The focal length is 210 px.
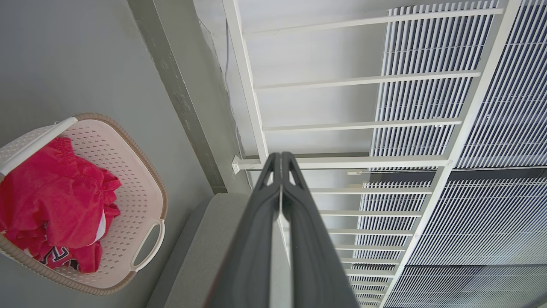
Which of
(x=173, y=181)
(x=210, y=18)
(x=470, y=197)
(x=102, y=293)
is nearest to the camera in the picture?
(x=102, y=293)

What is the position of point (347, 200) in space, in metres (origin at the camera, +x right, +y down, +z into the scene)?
(0.426, 0.302, 1.208)

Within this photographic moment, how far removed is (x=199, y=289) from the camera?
529 millimetres

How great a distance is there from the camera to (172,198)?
0.72 meters

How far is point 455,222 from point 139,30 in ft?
5.43

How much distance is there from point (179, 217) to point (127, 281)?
0.39m

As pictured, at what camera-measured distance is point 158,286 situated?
22.51 inches

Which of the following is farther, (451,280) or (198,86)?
(451,280)

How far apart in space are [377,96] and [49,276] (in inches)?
38.06

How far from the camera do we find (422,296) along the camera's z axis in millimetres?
1554

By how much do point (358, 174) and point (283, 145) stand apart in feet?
1.33

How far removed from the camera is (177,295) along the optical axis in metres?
0.53

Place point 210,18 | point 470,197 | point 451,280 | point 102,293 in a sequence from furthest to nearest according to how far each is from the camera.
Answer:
point 451,280 > point 470,197 > point 210,18 > point 102,293

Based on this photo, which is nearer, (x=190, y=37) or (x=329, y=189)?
(x=190, y=37)

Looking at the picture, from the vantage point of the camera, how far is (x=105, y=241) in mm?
442

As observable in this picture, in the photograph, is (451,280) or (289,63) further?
(451,280)

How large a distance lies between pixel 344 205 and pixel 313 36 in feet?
3.03

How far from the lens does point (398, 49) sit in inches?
27.53

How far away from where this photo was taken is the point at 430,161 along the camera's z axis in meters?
0.87

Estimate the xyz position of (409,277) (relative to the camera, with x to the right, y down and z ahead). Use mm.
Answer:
(959, 917, 1443)

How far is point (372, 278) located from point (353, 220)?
55.8 cm

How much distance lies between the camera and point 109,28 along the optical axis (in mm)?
513

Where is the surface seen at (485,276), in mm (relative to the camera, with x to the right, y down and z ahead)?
(1439, 874, 1332)
